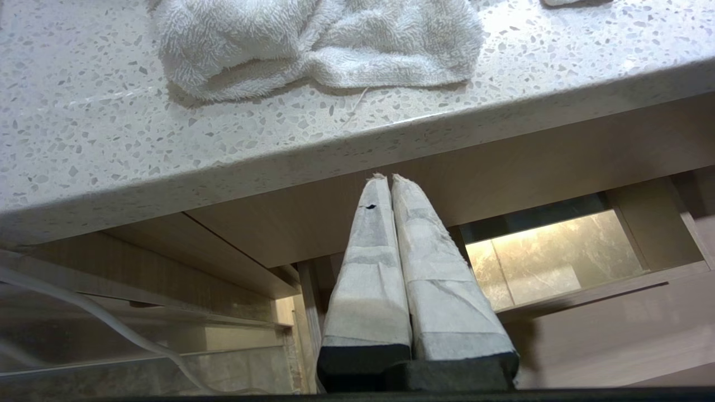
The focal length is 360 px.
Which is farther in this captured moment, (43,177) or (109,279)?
(109,279)

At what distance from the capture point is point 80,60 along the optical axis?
0.605 feet

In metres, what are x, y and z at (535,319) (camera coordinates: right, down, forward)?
(0.340, 0.215, 0.690)

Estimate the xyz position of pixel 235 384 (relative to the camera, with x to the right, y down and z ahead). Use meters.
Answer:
(-0.182, 0.267, 0.545)

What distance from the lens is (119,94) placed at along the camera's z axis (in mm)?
176

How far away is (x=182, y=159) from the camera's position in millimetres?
163

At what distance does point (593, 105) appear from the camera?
188 millimetres

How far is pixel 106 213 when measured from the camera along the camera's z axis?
175 millimetres

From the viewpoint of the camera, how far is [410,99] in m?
0.170

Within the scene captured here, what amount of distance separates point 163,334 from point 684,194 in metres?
0.986

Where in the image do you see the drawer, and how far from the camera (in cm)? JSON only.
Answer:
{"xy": [559, 262], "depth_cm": 98.8}

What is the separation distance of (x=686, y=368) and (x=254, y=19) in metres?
0.904

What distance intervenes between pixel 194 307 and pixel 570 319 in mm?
663

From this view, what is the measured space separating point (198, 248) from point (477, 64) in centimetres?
28.5

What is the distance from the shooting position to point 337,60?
0.545 feet

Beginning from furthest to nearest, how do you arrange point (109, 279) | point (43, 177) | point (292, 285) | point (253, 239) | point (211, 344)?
point (292, 285) > point (211, 344) > point (253, 239) > point (109, 279) > point (43, 177)

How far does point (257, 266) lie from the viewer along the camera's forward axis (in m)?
0.451

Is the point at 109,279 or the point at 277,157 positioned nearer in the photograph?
the point at 277,157
